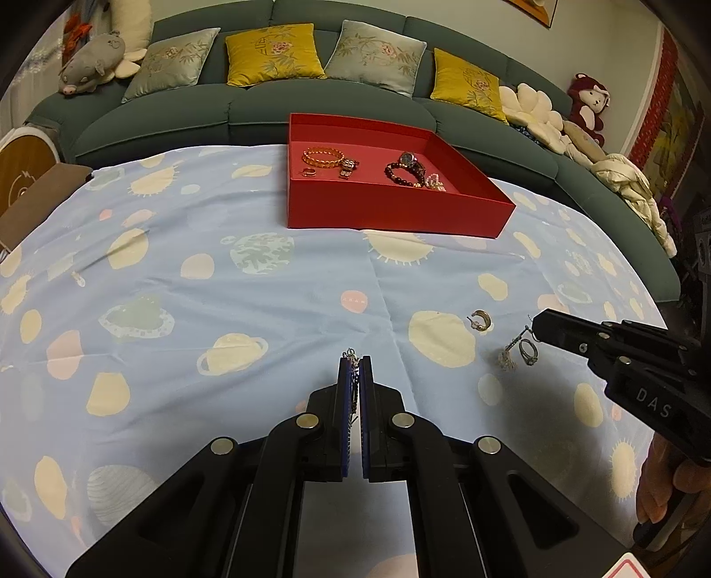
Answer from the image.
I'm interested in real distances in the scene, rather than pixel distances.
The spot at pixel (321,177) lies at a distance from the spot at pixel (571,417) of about 14.2 inches.
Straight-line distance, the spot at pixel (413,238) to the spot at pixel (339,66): 46.4 inches.
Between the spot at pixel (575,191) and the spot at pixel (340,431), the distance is 53.4 inches.
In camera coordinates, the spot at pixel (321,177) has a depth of 12.1 inches.
